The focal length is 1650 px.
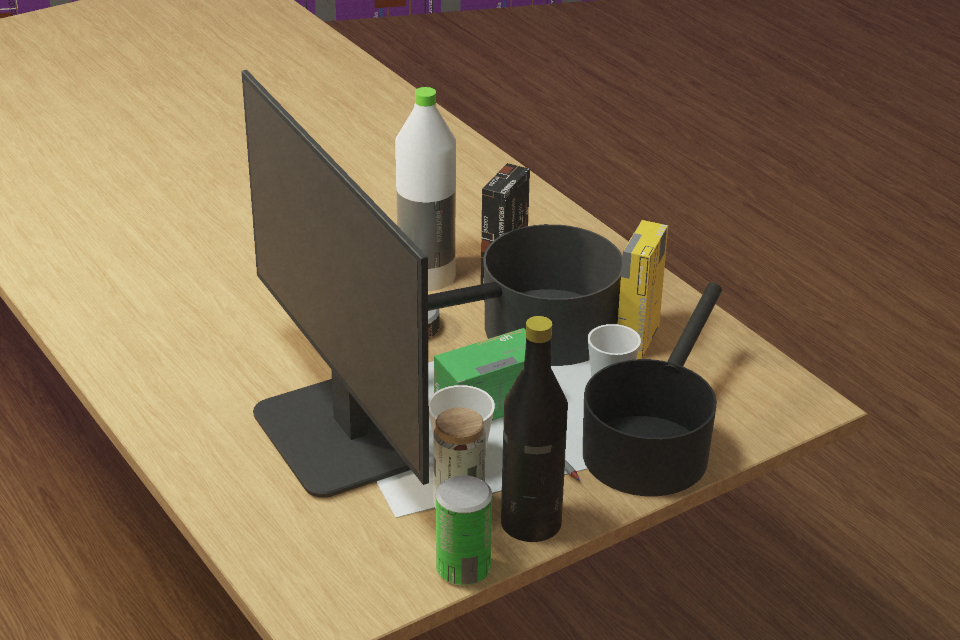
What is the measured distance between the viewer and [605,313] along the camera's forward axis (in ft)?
7.602

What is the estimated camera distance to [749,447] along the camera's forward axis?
86.27 inches

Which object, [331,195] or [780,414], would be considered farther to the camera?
[780,414]

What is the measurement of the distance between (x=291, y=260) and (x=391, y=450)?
28.1 centimetres

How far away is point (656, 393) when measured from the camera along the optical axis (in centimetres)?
221.1

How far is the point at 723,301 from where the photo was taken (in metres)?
3.612

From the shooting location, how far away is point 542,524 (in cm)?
201.9

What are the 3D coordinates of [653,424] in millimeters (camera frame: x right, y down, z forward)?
(233, 140, 2219)

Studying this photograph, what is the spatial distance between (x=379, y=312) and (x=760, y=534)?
129.5 cm

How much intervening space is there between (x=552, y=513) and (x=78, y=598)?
3.773ft

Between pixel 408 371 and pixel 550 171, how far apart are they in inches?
88.24

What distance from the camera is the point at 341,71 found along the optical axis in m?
3.102

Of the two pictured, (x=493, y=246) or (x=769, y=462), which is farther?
(x=493, y=246)

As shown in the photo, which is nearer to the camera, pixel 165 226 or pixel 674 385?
pixel 674 385

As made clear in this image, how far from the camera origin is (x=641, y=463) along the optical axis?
2.073 metres

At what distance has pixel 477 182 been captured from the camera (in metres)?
2.764

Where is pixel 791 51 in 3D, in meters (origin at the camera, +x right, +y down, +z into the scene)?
(0.879, -0.758, 4.663)
